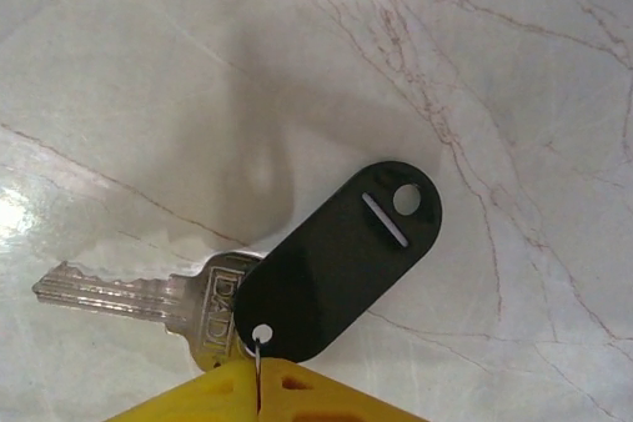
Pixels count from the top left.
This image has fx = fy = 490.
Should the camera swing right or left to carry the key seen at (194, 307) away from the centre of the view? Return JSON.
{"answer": "right"}
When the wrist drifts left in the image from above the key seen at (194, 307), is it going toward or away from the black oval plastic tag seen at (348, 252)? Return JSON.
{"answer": "away from"}
